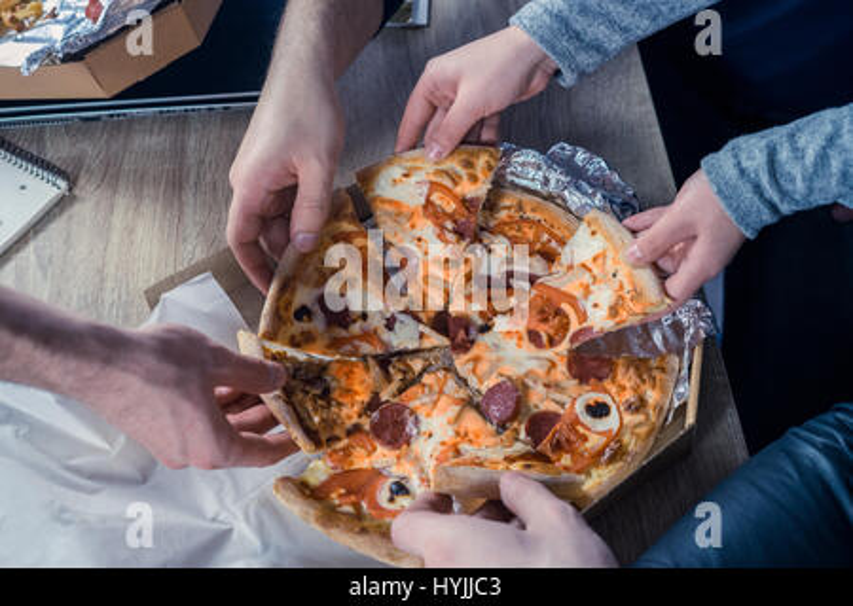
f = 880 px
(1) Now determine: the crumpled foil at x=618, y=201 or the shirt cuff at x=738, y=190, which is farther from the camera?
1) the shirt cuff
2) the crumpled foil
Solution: 2) the crumpled foil
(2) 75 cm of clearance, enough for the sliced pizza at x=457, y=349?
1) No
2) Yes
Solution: 2) Yes
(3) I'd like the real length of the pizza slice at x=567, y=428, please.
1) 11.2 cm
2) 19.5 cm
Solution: 2) 19.5 cm
